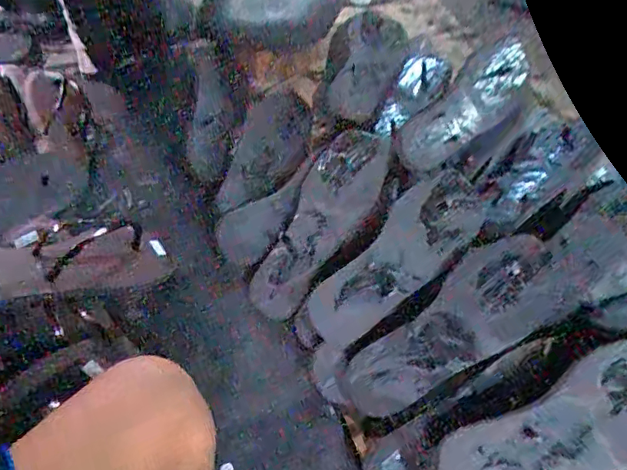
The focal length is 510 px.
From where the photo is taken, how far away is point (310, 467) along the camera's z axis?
47.9 centimetres

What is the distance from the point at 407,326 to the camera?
20.45 inches

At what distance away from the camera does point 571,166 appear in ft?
2.034

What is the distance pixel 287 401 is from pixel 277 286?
0.117m

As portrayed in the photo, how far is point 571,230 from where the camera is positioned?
59.1 centimetres

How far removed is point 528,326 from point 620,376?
0.084 meters

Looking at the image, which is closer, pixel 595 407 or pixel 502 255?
pixel 595 407

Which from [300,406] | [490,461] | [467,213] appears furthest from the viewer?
[467,213]

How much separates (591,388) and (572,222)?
0.214m

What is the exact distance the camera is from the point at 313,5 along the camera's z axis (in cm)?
94.4

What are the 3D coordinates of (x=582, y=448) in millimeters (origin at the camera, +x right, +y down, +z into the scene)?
(221, 175, 428)

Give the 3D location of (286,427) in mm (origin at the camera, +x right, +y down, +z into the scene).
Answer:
(-26, 186, 494)

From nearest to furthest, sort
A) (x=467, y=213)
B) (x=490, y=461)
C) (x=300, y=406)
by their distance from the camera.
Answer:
(x=490, y=461), (x=300, y=406), (x=467, y=213)

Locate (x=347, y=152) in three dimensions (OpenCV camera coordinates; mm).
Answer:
(42, -101, 631)

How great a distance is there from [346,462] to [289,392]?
84 mm

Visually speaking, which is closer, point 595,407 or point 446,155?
point 595,407

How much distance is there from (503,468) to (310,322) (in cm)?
21.4

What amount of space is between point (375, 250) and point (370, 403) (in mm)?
159

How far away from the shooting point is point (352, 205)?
601 millimetres

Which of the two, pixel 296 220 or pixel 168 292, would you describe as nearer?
pixel 168 292

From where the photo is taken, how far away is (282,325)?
20.75 inches

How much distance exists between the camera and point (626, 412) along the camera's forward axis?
448 mm

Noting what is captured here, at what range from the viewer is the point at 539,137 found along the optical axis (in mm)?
631
